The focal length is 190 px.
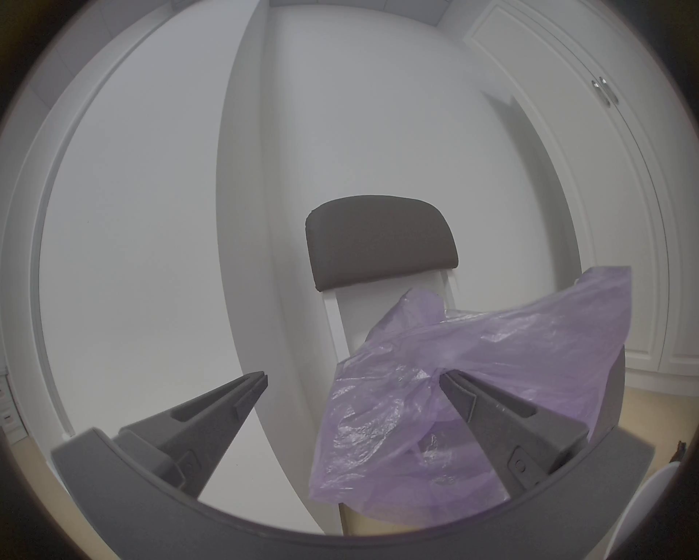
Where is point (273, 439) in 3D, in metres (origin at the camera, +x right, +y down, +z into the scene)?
(-0.088, 0.183, 0.169)

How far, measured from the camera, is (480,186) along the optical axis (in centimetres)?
57.1

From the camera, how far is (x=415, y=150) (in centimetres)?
52.5

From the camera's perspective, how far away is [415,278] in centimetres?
49.7

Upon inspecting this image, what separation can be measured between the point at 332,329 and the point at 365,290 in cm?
14.9

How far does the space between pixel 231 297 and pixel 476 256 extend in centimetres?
66.3

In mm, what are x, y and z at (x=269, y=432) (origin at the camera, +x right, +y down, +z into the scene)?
(-90, 170, 166)

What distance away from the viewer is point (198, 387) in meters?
0.149

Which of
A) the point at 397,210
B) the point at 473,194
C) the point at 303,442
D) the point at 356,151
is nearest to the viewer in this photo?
the point at 303,442

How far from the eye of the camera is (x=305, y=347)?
0.437 m

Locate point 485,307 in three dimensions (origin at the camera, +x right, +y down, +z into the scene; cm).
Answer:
(45.7, 8.9, 54.5)

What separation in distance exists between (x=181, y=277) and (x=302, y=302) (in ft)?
0.991

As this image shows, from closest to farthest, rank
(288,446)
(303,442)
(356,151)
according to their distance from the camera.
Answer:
(288,446) < (303,442) < (356,151)

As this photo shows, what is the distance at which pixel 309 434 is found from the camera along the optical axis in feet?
1.129

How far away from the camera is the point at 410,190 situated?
0.510 meters

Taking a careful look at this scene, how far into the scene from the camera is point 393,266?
0.390 m

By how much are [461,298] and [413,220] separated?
0.293 metres

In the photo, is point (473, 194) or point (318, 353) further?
point (473, 194)

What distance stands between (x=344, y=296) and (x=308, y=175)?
33.8cm

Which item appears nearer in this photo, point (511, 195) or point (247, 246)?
point (247, 246)

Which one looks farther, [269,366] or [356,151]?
[356,151]

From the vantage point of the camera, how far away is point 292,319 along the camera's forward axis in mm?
435

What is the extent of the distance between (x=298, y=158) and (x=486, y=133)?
879 millimetres
